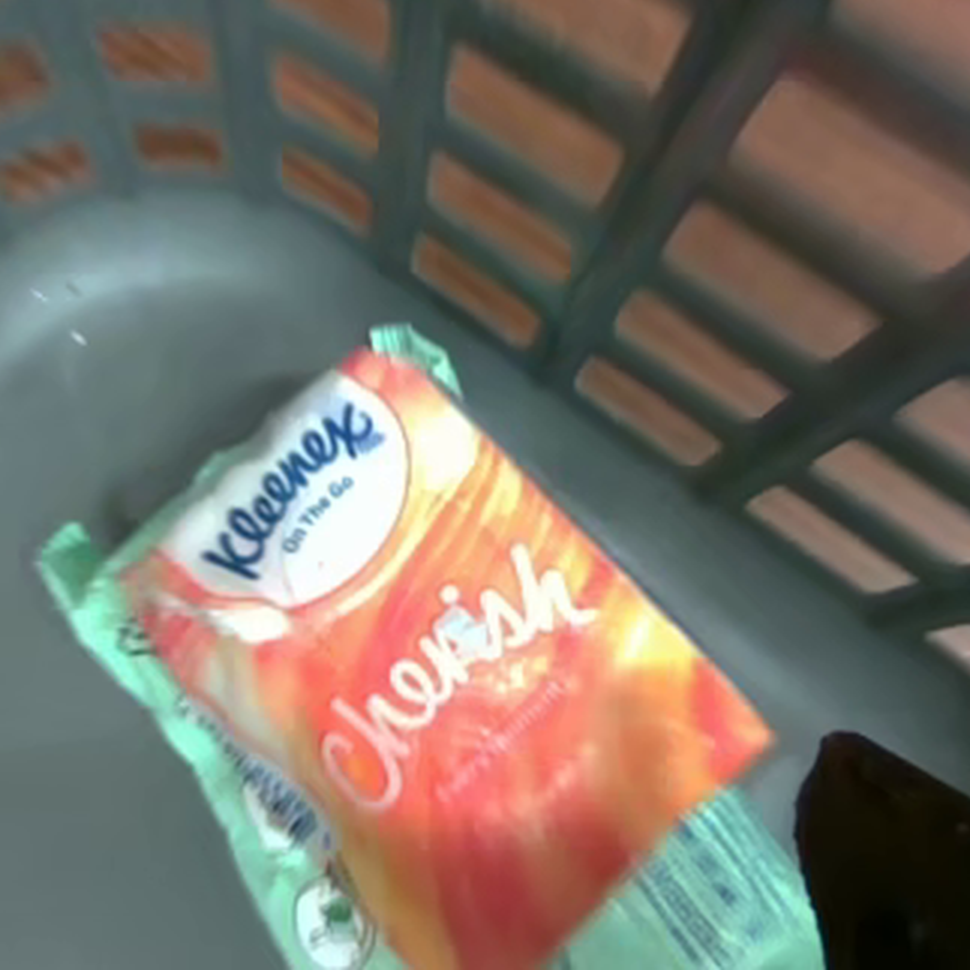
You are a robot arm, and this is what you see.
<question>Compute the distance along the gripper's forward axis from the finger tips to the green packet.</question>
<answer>2.1 cm</answer>
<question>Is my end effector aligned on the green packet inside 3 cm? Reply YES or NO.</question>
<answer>NO</answer>
